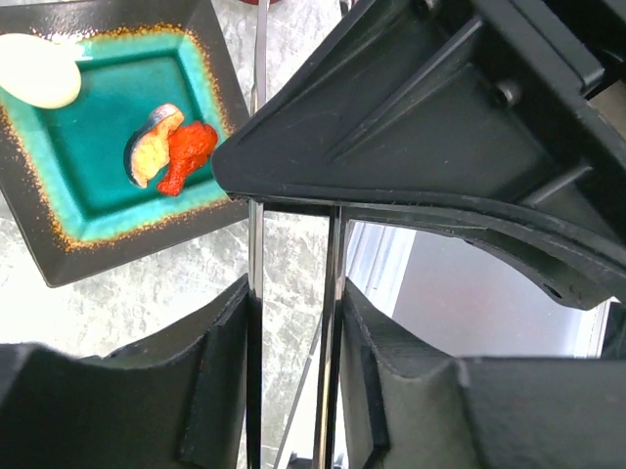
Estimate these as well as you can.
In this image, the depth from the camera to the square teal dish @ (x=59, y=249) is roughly 29.9 centimetres.
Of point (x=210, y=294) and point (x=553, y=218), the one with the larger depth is point (x=210, y=294).
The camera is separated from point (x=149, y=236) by 32.8 centimetres.
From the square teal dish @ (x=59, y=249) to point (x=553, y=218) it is 33.3 centimetres.
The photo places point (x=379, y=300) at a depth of 46.2 centimetres.
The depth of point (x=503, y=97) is 8.9 centimetres.
